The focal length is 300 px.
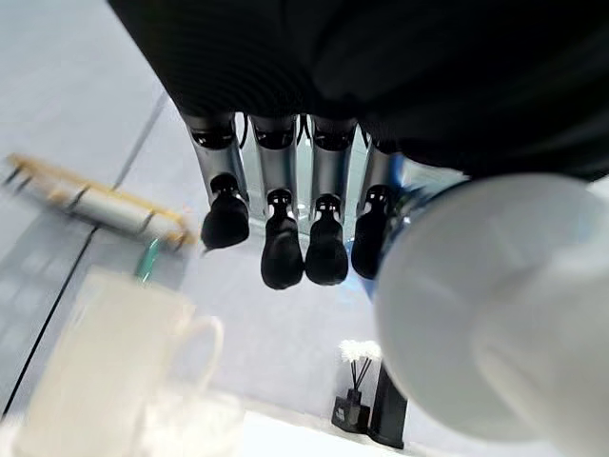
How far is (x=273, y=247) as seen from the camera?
0.117 metres

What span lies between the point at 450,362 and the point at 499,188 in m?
0.047

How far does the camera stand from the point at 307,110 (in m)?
0.073

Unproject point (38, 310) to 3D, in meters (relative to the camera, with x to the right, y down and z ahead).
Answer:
(-0.471, 0.110, 0.518)

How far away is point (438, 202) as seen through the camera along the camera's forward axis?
0.073 metres

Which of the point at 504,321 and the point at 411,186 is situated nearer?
the point at 504,321

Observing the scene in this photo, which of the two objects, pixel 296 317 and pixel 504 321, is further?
pixel 296 317

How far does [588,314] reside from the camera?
69 mm

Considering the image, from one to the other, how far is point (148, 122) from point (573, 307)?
793mm

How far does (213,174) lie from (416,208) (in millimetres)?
76

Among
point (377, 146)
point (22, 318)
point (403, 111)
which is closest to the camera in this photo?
point (403, 111)

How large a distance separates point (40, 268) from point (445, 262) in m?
0.700

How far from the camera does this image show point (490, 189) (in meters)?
0.069

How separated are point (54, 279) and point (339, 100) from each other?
670 mm

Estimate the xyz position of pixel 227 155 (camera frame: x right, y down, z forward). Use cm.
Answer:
(-3.1, -3.4, 11.0)

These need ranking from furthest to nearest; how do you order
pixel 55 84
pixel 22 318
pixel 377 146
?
1. pixel 55 84
2. pixel 22 318
3. pixel 377 146

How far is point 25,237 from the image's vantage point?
1.816ft

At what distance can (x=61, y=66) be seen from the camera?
680 millimetres

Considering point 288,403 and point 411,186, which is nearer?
point 411,186

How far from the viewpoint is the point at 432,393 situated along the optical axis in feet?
0.270

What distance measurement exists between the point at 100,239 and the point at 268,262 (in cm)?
60.0

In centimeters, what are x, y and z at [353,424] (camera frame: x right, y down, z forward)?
(7.0, 29.0, 49.1)

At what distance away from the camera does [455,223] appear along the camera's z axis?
0.237ft
